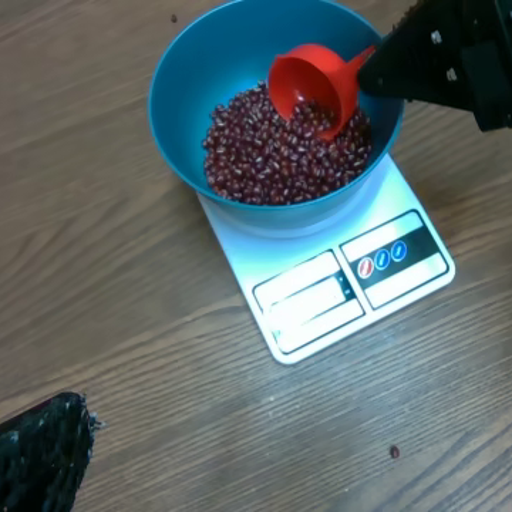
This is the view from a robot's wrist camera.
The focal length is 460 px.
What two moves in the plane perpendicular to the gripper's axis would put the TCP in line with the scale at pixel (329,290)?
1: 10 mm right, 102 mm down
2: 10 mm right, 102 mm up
1: 10 mm right, 102 mm down
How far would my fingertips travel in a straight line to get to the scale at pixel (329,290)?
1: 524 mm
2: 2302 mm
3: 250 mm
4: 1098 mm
3: 250 mm
